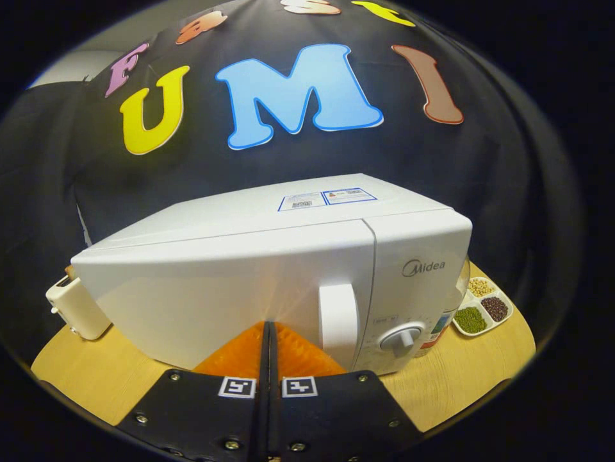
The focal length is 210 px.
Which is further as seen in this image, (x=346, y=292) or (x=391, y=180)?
(x=391, y=180)

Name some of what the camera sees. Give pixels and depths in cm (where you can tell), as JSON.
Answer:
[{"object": "round dial", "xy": [401, 338], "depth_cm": 13.1}, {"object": "microwave", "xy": [257, 282], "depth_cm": 11.2}, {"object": "door handle", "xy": [338, 324], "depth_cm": 9.8}, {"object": "divided tray", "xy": [504, 317]}, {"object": "toaster", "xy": [75, 312]}, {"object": "wooden worktop", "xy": [104, 375]}]

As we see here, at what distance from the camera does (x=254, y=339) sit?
0.11 metres

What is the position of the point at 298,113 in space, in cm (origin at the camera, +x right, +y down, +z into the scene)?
(-0.8, -29.6, 39.4)

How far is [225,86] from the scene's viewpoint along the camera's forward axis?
1.239 ft

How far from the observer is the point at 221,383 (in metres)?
0.06

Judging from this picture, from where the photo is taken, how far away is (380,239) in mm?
101

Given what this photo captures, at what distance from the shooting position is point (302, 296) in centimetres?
11.6

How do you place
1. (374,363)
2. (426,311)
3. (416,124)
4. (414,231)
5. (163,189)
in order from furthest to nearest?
1. (163,189)
2. (416,124)
3. (374,363)
4. (426,311)
5. (414,231)

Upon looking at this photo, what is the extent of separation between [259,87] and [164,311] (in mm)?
525

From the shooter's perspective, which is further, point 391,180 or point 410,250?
point 391,180

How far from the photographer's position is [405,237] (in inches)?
3.96

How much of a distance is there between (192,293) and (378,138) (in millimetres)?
457

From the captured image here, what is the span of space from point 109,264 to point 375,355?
0.813ft

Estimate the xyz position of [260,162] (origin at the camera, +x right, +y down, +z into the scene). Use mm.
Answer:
(-104, -184, 453)

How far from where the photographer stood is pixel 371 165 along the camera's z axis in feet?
1.39

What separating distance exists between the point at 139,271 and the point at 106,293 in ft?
0.31

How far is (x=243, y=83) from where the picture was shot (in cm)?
37.0
